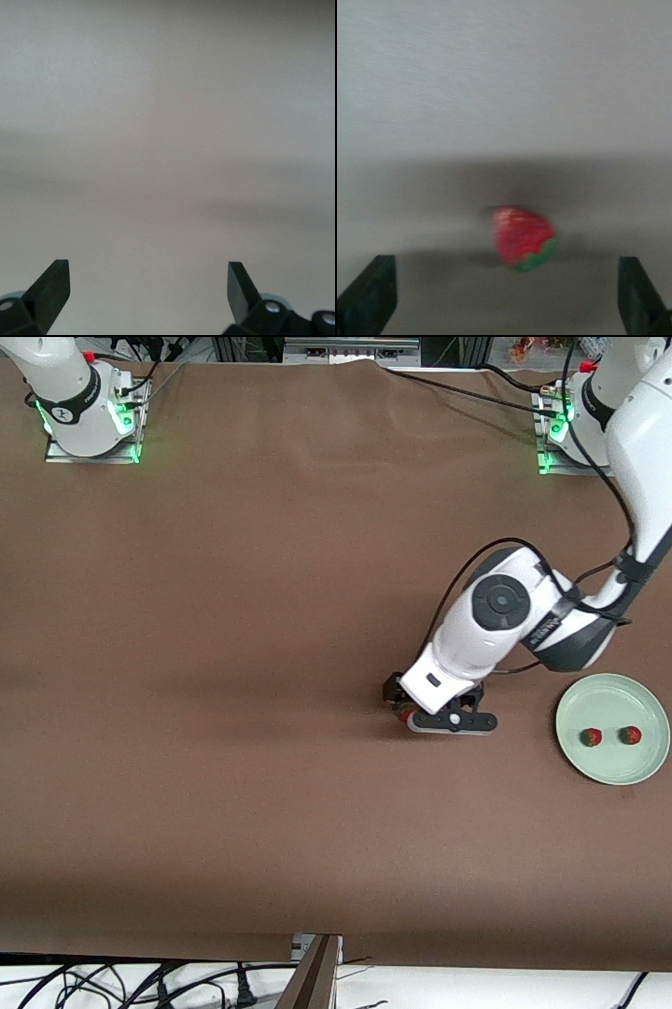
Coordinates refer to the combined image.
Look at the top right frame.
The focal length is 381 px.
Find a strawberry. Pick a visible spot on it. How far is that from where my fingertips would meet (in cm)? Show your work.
Where the fingertips would meet: at (508, 265), depth ≈ 16.4 cm
Strawberry: at (525, 239), depth ≈ 19.5 cm
Ahead = object depth − fingertip depth = 19.5 − 16.4 = 3.1 cm
Right of the fingertips ≈ 0.7 cm
Down from the fingertips ≈ -0.2 cm
Distance = √(ahead² + right² + down²) = √(3.1² + 0.7² + (-0.2)²) = 3.2 cm
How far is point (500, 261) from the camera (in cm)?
21.6
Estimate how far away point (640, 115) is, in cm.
22.7
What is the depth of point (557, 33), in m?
0.22
